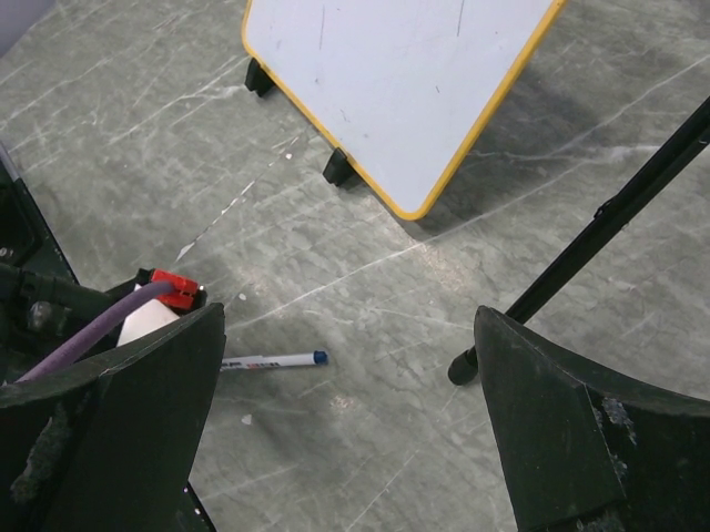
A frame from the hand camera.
From the camera's view, the space between the marker at (318, 357) and the yellow strip at (449, 171) lies on which side of the marker at (318, 357), right or left?
Right.
Pushing the marker at (318, 357) away from the yellow strip at (449, 171): right or left, camera view?
Left.
